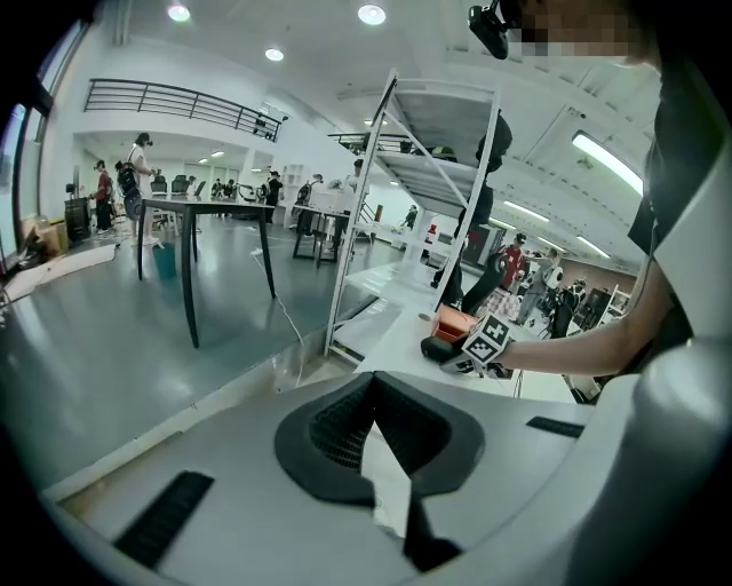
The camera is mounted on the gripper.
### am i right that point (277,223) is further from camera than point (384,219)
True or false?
False.

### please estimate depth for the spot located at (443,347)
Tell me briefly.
The spot located at (443,347) sits about 1.5ft away.

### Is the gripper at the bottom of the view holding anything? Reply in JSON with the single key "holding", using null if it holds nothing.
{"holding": null}

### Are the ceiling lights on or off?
The ceiling lights are on.

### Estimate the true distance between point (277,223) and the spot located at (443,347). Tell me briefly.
Roughly 17.4ft in a straight line.

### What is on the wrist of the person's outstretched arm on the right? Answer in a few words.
A black-and-white patterned marker cube

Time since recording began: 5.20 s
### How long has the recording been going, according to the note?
The recording has been going for 5.20 s.

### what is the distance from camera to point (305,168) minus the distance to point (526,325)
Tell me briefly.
Point (305,168) is farther by 3.4ft.

